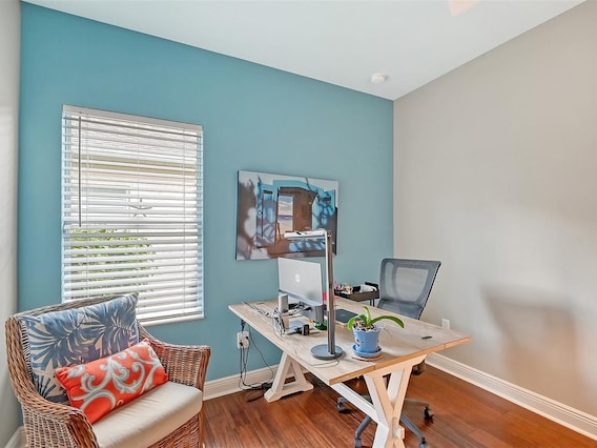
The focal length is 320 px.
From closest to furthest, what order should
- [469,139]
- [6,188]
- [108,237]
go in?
[6,188]
[108,237]
[469,139]

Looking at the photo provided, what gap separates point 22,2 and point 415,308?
326 centimetres

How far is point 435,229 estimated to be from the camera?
3.09m

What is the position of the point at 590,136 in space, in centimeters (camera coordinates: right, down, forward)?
(186, -56, 204)

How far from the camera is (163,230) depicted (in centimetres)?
238

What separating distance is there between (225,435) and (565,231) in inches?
102

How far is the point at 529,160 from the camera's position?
92.9 inches

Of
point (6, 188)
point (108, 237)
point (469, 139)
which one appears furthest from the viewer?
point (469, 139)

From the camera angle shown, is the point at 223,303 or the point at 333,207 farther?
the point at 333,207

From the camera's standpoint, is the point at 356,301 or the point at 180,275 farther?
the point at 356,301

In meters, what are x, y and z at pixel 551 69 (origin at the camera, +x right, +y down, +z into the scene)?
(1.76, -1.07, 2.24)

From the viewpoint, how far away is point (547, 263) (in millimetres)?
2249

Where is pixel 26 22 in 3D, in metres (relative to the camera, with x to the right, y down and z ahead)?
(-1.68, -1.25, 2.02)

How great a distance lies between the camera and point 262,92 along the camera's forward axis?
2790 mm

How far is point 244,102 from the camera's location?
8.88 ft

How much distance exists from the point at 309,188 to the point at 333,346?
167 cm

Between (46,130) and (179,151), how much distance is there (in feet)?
2.59

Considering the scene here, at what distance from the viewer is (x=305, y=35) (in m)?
2.38

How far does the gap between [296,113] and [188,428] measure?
8.17 ft

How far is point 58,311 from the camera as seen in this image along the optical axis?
169 centimetres

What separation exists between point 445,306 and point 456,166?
4.21ft

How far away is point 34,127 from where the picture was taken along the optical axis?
2.02 metres

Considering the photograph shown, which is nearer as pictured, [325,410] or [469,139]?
[325,410]
